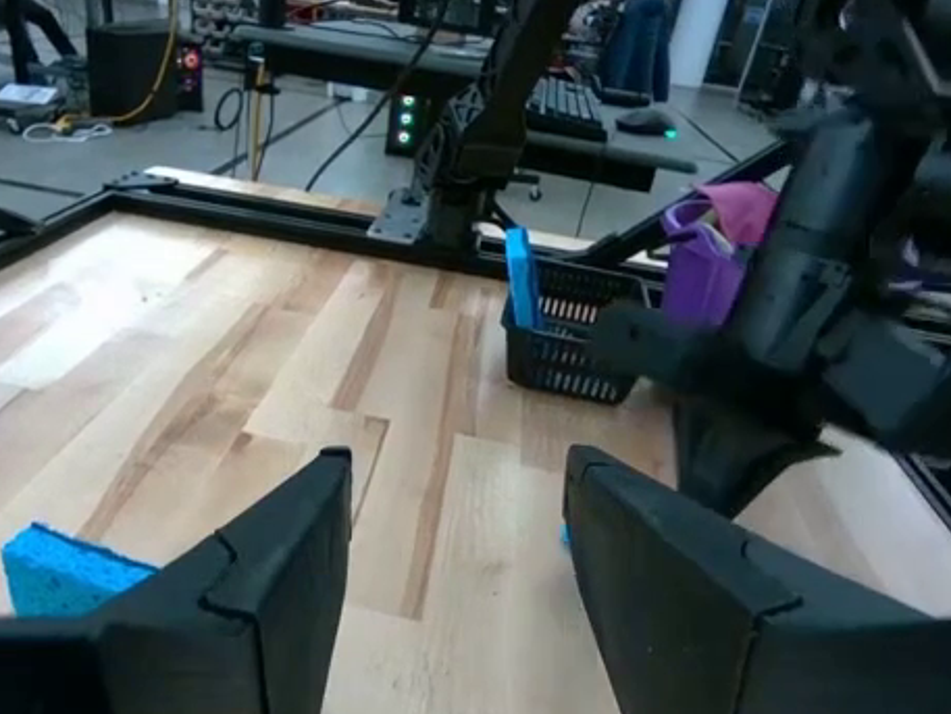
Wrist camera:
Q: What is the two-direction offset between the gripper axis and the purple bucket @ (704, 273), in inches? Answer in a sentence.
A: Move the gripper 7.4 inches to the right and 1.8 inches down.
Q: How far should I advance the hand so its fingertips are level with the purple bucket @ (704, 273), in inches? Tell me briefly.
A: Estimated 13.4 inches.
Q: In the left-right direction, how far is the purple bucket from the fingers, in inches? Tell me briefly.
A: Just about 7.4 inches to the right.
